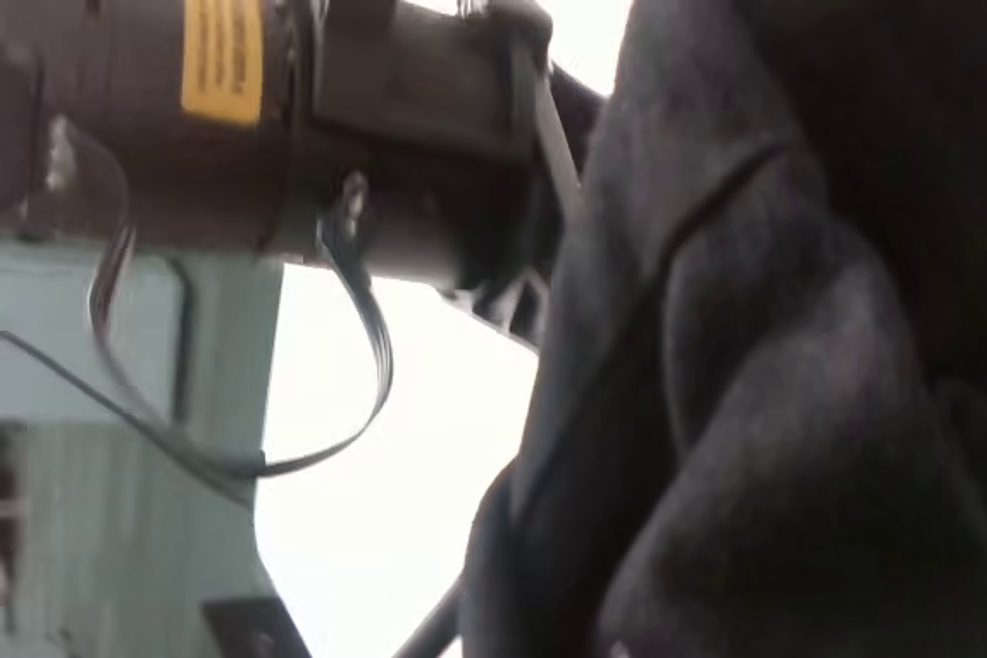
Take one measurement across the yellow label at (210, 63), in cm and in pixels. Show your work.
Physical size ≈ 1.5 cm
Edges: (183, 63), (262, 63)
Apparent size = 262 − 183 = 79 px
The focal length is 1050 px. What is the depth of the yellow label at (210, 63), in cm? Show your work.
Depth = focal length × physical size / apparent size = 1050 × 1.5 / 79 = 19.9 cm
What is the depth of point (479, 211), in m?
0.24
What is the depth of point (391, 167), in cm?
22.5
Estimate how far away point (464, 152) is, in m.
0.23
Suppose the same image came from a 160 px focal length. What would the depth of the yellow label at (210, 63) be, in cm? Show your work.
Depth = focal length × physical size / apparent size = 160 × 1.5 / 79 = 3.0 cm
